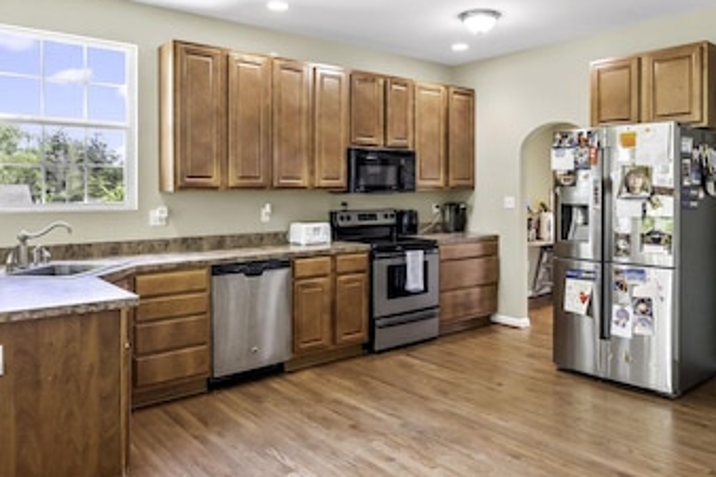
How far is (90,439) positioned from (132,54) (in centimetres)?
288

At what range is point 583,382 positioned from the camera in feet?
14.1

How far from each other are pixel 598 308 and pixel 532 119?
216cm

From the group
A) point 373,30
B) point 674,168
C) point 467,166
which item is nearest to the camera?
point 674,168

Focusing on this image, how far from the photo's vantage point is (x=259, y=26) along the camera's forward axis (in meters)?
5.00

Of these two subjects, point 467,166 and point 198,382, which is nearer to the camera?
point 198,382

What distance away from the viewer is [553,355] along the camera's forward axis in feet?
15.2

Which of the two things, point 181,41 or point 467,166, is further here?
point 467,166

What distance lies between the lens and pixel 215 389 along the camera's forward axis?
170 inches

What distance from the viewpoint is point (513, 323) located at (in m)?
6.03

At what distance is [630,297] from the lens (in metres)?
4.11

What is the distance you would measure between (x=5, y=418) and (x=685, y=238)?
13.0 ft

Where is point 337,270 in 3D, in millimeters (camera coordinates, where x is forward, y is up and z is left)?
(4915, -247, 151)

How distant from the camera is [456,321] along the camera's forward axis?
579 cm

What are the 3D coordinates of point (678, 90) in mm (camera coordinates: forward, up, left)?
(4225, 1101, -2379)

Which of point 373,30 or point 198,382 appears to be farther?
point 373,30

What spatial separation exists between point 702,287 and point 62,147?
4.61 metres

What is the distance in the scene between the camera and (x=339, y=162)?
5.25 meters

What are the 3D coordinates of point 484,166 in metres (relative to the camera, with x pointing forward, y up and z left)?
(6.22, 0.77, -1.35)

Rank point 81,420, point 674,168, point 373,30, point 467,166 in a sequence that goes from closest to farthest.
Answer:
point 81,420 → point 674,168 → point 373,30 → point 467,166

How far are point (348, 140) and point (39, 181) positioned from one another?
7.95 ft

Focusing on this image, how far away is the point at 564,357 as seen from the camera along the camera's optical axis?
4.50 m

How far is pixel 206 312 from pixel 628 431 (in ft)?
9.06
